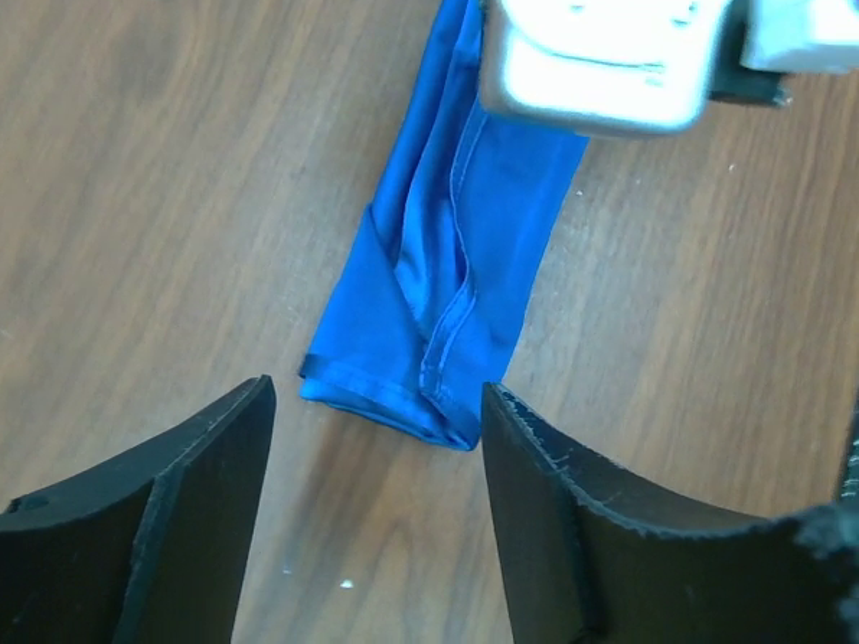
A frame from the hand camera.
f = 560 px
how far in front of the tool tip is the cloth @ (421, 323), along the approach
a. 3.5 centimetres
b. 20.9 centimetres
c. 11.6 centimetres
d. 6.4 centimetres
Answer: d. 6.4 centimetres
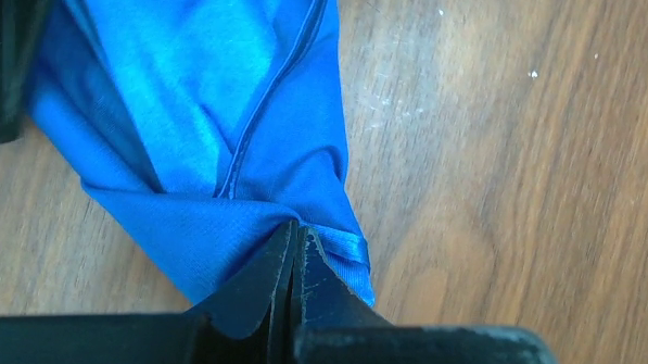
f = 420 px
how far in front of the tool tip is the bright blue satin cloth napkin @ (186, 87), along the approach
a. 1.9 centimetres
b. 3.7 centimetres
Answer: b. 3.7 centimetres
